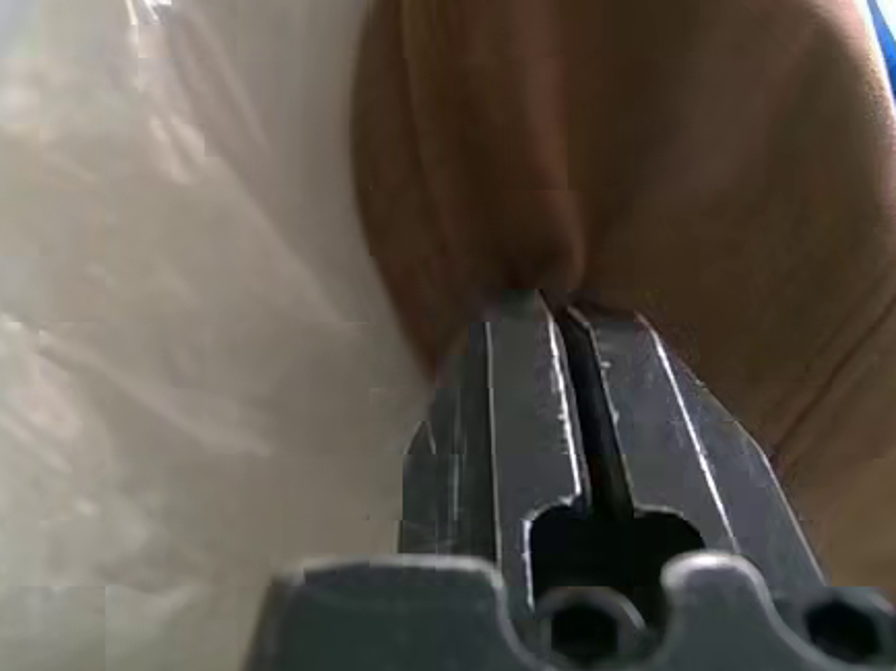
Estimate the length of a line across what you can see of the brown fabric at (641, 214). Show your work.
True size ≈ 6.8 cm
Edge pixels: (413, 337), (884, 85)
Size in the image = √((884 - 413)² + (337 - 85)²) = 534 px
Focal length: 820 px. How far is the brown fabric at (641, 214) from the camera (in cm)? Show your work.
Distance from the camera = focal length · true size / size in the image = 820 · 6.8 / 534 = 10.4 cm
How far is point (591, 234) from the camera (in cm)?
9.8
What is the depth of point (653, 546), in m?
0.062
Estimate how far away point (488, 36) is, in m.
0.096
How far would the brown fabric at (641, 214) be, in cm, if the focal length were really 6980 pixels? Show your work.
Distance from the camera = focal length · true size / size in the image = 6980 · 6.8 / 534 = 88.9 cm
